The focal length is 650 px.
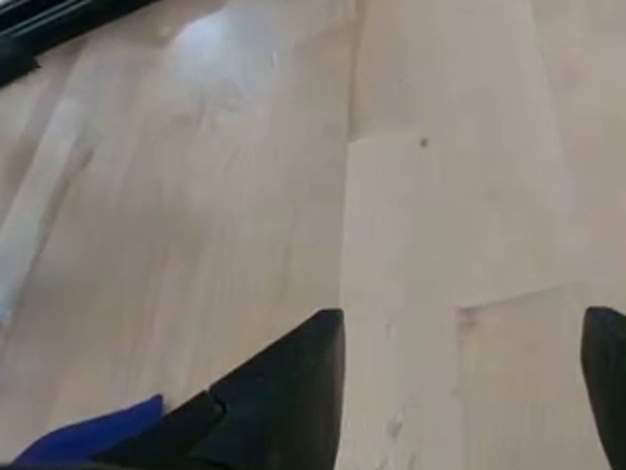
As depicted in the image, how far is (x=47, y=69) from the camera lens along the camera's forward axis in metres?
0.525

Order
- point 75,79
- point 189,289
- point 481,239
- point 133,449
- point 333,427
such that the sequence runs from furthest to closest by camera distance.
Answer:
point 75,79, point 189,289, point 481,239, point 333,427, point 133,449

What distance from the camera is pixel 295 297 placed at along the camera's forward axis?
0.262m

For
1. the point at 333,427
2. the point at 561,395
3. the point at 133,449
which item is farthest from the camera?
the point at 561,395

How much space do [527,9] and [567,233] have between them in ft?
0.418

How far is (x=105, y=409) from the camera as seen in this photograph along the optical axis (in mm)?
282

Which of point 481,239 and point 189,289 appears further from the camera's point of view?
point 189,289

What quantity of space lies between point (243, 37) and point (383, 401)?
0.869 feet

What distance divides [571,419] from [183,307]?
17.4 centimetres

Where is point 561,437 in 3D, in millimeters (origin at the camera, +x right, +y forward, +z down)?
(71, 179, 58)

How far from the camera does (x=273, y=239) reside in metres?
0.288

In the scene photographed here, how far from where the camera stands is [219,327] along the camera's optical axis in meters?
0.275

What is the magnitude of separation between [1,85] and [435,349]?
248 mm

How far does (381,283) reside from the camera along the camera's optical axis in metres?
0.244

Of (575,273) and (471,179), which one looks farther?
(471,179)

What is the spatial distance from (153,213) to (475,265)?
0.183 meters

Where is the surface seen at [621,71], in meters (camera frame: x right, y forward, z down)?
(0.121, 0.240, -0.064)

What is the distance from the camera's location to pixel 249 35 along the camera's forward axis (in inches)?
15.81

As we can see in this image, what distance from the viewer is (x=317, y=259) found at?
0.878ft

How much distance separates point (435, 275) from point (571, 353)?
5.9 centimetres

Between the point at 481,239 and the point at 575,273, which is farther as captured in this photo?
the point at 481,239

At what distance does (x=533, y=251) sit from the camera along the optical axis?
0.217 metres

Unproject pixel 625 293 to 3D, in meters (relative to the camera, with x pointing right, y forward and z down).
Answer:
(0.097, 0.192, 0.018)
